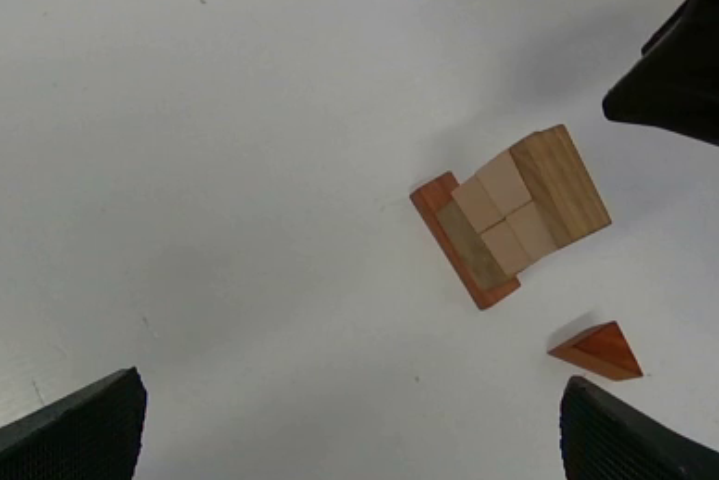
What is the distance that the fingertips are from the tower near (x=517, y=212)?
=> Straight-line range from the fingertips to the tower near (x=517, y=212): 269 mm.
